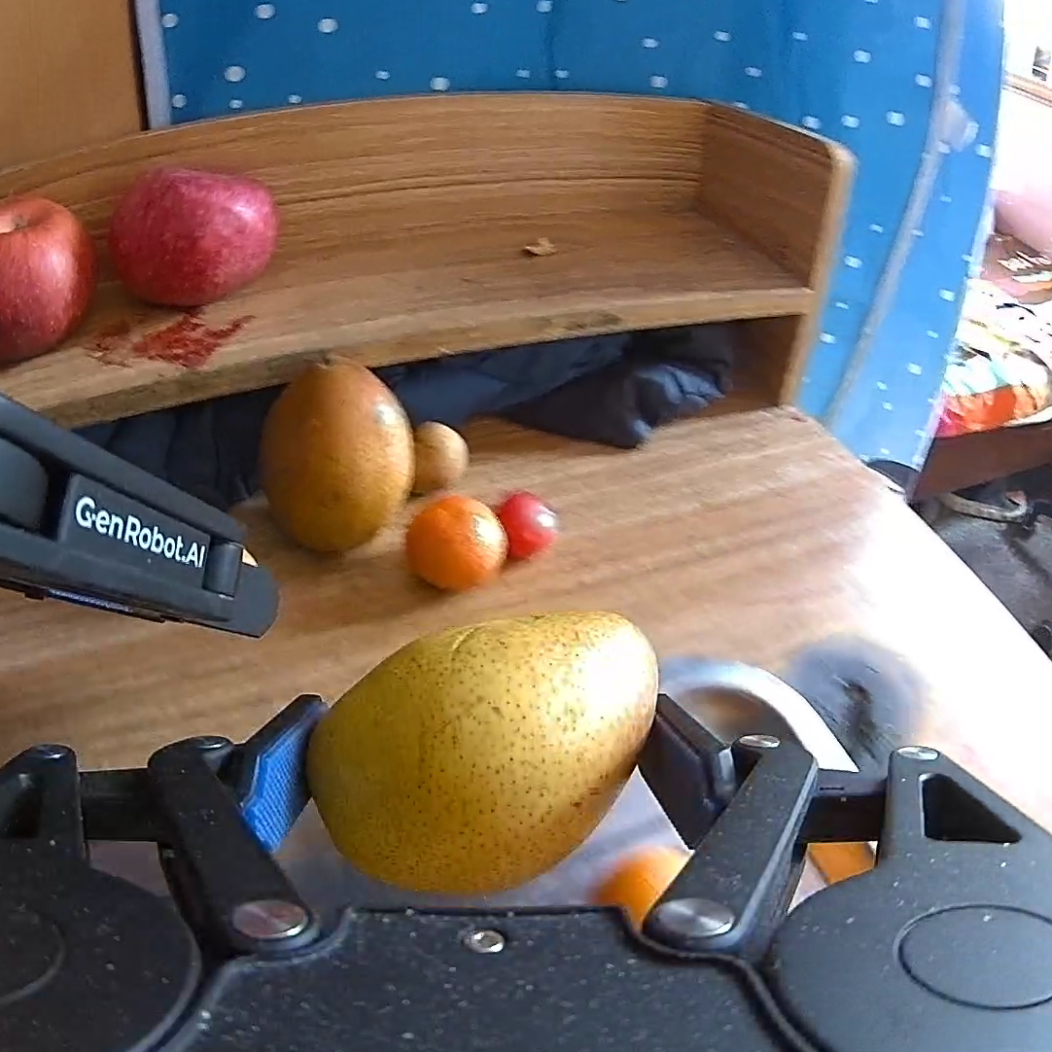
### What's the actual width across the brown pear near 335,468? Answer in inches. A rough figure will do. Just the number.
2

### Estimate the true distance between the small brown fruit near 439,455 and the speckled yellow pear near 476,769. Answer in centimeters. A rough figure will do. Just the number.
19

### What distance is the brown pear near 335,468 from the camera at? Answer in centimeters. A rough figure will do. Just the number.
24

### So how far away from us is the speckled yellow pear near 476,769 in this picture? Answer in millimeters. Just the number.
103

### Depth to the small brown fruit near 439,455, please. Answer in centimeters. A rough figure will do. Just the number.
28

